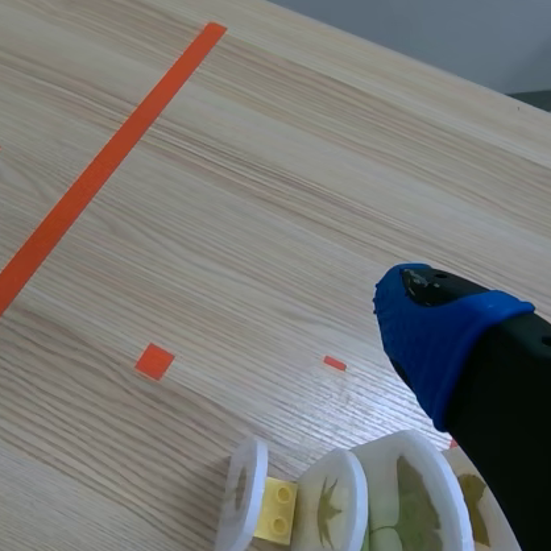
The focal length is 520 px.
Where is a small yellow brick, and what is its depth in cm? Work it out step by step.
Position in the image: (278, 508)
Edge pixels: (270, 541), (284, 480)
Apparent span = sqrt((284 - 270)^2 + (541 - 480)^2) = 63 px
Actual span: about 3.4 cm
Depth = focal length * actual span / apparent span = 520 * 3.4 / 63 = 28.1 cm
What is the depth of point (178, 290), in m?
0.366
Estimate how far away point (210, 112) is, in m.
0.450
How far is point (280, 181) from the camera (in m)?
0.421
